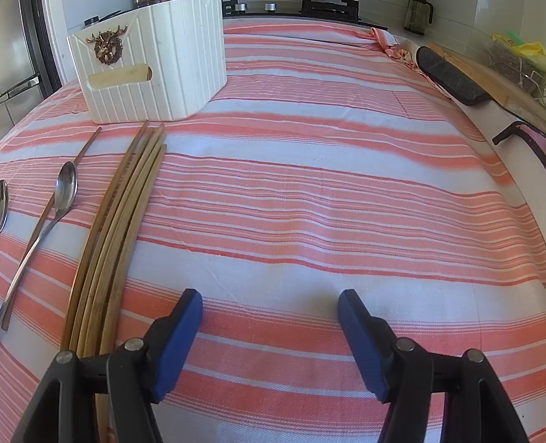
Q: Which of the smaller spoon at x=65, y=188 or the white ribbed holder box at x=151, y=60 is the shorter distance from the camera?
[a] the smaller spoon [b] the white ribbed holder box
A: a
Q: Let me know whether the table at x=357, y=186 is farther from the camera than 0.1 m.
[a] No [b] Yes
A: b
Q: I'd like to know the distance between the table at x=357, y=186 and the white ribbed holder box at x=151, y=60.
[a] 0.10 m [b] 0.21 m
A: b
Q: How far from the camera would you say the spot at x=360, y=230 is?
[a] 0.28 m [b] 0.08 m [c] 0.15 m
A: c
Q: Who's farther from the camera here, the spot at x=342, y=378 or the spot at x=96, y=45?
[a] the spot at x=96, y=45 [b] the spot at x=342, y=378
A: a
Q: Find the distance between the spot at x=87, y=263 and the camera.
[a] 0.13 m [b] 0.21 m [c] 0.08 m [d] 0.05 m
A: a
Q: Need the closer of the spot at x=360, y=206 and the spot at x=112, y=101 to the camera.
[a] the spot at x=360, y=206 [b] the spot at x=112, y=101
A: a
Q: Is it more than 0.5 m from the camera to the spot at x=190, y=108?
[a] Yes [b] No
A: b
